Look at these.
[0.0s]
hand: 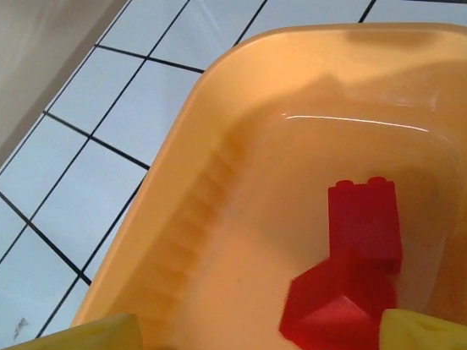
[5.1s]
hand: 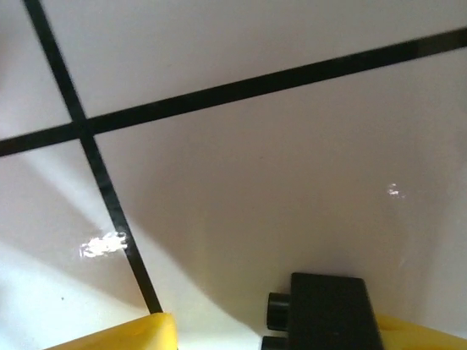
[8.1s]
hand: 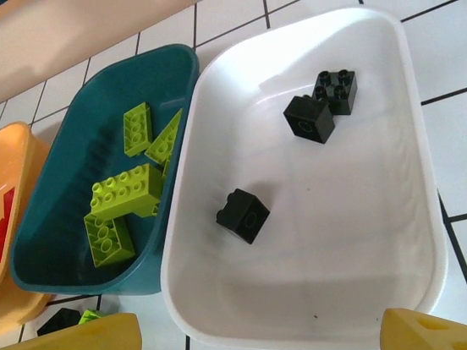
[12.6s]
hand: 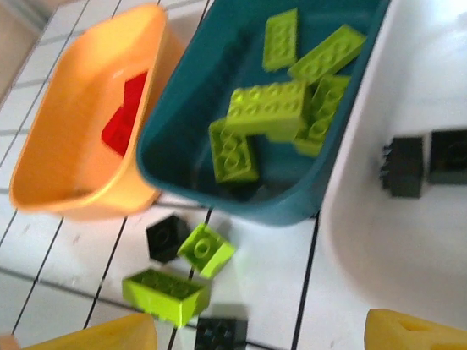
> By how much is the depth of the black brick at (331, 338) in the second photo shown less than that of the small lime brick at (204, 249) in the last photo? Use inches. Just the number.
8.0
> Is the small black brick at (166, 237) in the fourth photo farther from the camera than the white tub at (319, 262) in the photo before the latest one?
yes
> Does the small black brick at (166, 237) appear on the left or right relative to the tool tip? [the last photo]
left
